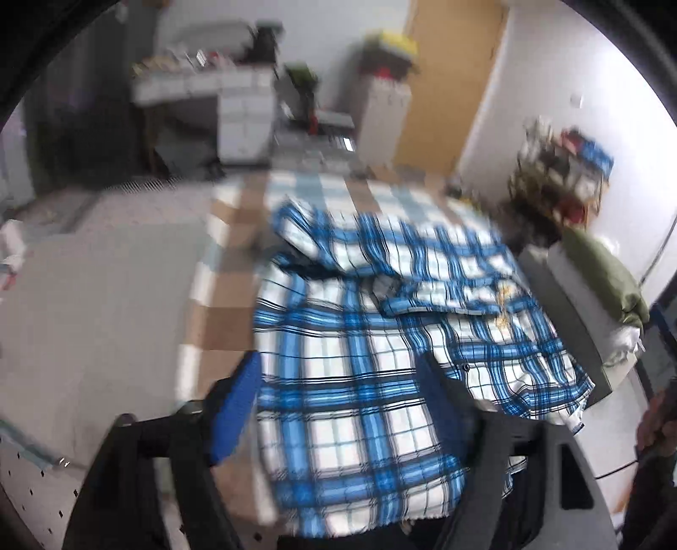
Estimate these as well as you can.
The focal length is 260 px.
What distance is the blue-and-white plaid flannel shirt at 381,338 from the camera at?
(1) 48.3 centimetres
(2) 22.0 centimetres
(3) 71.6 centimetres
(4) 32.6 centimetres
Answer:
4
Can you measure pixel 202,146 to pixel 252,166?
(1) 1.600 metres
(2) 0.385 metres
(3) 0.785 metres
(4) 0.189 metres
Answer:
2
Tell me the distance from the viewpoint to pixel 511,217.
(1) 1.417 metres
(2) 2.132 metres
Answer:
1
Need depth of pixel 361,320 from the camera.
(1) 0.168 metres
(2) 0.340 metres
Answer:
2
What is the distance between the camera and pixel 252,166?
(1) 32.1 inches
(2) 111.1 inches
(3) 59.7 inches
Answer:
3
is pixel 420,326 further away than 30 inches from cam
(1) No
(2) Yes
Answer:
1
